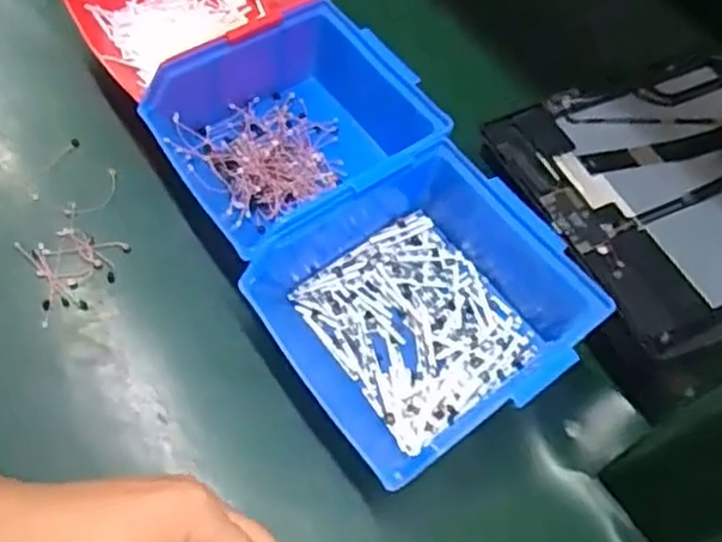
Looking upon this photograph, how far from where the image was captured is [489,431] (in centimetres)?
39.8

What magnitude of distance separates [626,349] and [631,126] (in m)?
0.144

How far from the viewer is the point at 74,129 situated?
1.438ft

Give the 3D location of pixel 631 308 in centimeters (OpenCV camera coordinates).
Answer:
(13.0, 1.4, 40.1)

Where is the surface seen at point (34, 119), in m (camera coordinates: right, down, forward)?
(-0.206, -0.095, 0.438)

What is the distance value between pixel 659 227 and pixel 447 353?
13.5 centimetres

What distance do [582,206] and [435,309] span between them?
3.83 inches

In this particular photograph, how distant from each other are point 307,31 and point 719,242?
0.257 meters

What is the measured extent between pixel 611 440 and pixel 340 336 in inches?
5.63

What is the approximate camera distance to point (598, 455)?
409 mm

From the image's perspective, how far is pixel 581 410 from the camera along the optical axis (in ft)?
1.351

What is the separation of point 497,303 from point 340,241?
93 millimetres

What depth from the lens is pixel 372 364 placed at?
1.333ft

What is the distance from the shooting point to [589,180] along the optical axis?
437 millimetres

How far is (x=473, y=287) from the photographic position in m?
0.435

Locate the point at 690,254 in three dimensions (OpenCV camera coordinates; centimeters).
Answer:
(17.0, -1.3, 42.7)

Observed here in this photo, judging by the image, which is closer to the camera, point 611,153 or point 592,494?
point 592,494

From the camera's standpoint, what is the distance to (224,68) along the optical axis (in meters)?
0.427

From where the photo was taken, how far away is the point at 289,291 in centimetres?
41.1
